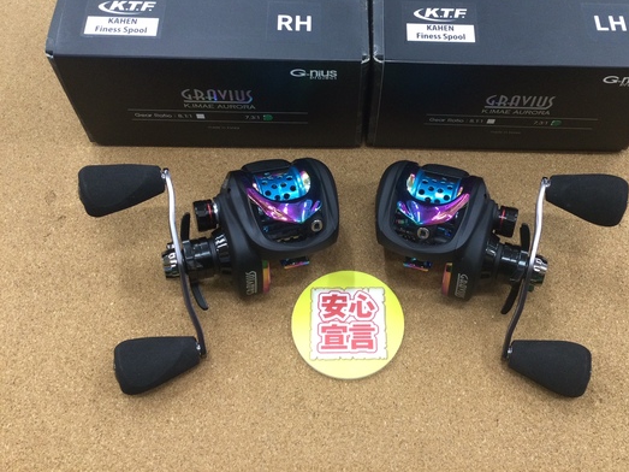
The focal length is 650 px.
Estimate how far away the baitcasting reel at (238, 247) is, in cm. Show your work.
Opposite edges: (77, 193), (337, 193)
True span ≈ 13.0 cm
Apparent span = 337 − 77 = 260 px
Distance from the camera = focal length × true span ÷ apparent span = 650 × 13.0 ÷ 260 = 32.5 cm
